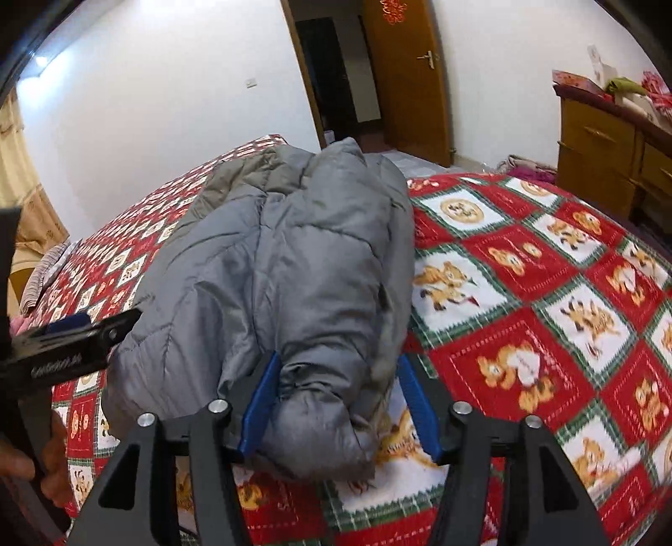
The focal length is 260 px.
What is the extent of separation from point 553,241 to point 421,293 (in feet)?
0.590

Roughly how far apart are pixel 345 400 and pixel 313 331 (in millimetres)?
35

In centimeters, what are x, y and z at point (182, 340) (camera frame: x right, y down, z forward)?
(-7.4, 2.4, 10.4)

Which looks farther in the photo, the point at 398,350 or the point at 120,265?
the point at 120,265

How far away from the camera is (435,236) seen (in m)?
0.250

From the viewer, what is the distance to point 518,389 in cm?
13.0

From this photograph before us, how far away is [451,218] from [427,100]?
2.075m

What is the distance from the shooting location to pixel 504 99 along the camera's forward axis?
102.1 cm

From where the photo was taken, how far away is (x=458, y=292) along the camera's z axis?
197mm

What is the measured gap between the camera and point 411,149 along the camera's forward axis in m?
2.202

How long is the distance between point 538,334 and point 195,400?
0.735 feet

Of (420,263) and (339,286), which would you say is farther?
(420,263)

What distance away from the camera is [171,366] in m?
0.099

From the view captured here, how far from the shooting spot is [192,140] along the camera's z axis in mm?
1699

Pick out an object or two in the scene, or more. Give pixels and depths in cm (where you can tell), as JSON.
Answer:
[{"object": "wooden dresser", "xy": [609, 147]}, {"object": "bed", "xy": [542, 294], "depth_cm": 17.3}]

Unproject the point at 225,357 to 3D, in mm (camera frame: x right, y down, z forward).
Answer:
(-54, 33, 113)

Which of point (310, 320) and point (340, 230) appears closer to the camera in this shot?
point (310, 320)

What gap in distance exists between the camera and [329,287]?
5.03 inches
